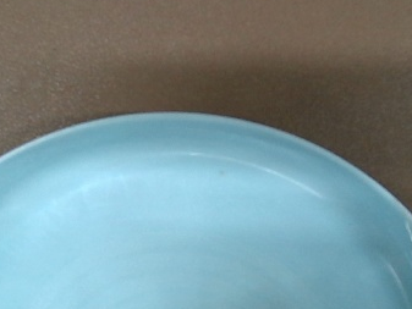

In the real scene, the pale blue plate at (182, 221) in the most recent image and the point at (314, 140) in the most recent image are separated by 47 millimetres, point to point.
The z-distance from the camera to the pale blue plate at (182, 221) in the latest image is 140 millimetres.
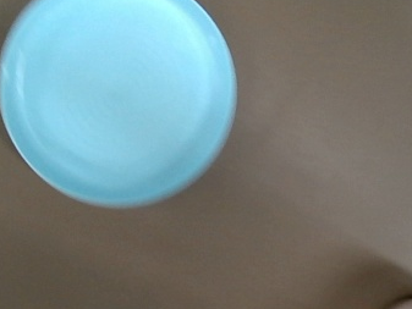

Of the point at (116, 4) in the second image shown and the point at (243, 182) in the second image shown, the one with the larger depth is the point at (243, 182) in the second image shown.
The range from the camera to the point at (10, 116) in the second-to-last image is 145 millimetres.
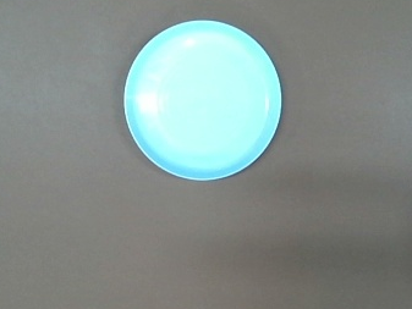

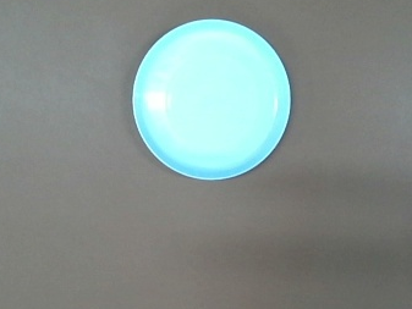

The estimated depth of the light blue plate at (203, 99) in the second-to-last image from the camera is 579 millimetres.
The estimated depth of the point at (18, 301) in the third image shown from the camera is 594 millimetres.
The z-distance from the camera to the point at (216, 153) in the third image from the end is 444 millimetres.
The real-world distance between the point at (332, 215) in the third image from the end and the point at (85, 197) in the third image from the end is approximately 264 millimetres.
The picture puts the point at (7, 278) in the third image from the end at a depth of 419 millimetres.
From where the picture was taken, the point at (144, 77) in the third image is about 573 millimetres away.
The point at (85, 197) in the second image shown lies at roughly 401 millimetres from the camera.
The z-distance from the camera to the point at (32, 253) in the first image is 142 millimetres.
